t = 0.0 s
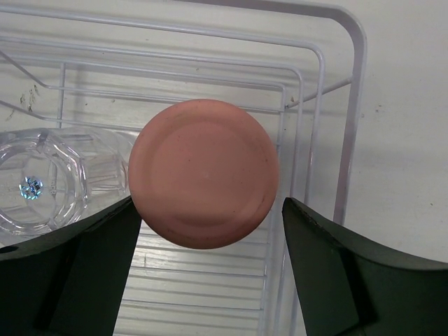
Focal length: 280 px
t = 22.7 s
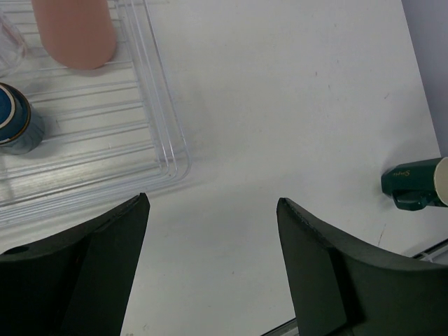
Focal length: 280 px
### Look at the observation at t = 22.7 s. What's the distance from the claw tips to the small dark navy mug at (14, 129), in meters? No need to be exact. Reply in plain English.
The gap from the gripper tips to the small dark navy mug at (14, 129) is around 0.23 m.

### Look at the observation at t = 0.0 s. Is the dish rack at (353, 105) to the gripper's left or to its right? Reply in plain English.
Relative to my fingers, the dish rack at (353, 105) is on my right.

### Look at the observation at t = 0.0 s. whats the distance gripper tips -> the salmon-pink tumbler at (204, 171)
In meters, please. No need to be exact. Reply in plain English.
Measured from the fingertips, the salmon-pink tumbler at (204, 171) is 0.05 m away.

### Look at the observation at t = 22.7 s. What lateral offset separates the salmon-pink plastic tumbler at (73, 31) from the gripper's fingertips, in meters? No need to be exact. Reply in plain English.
I need to move sideways to line up with the salmon-pink plastic tumbler at (73, 31), and the move is 0.15 m to the left.

